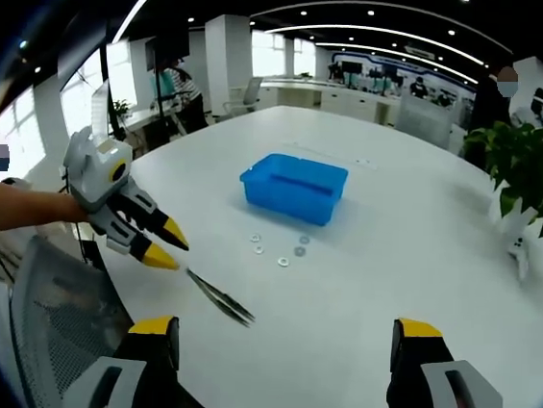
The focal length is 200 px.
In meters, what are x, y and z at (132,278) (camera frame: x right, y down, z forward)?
(-0.219, 0.109, 0.246)

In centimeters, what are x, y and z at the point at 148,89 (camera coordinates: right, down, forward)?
(-249.0, -234.1, 306.9)

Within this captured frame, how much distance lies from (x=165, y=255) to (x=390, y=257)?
312mm

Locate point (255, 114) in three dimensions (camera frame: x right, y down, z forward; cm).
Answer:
(-8.8, -46.0, 97.8)

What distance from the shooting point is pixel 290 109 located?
1076mm

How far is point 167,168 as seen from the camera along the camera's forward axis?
532 millimetres

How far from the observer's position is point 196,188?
1.419ft

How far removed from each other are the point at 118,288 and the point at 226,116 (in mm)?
2410

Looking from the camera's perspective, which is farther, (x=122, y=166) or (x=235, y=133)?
(x=235, y=133)

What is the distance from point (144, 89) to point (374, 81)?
5216 millimetres

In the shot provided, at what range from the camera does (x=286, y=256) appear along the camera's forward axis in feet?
0.91

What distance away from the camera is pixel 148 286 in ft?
0.78

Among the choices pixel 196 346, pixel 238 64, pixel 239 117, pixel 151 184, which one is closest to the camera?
pixel 196 346

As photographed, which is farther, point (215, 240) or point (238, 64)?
point (238, 64)

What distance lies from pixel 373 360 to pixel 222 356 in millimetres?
165

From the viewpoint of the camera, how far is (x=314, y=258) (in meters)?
0.27

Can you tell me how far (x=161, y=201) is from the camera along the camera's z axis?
401 millimetres

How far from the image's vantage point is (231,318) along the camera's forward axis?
206mm

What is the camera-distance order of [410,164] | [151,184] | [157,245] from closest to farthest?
[157,245], [151,184], [410,164]

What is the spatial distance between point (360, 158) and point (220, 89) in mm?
3832

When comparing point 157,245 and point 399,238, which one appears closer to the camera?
point 157,245

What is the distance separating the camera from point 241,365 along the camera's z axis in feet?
0.53

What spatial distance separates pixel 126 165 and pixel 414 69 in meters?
5.63
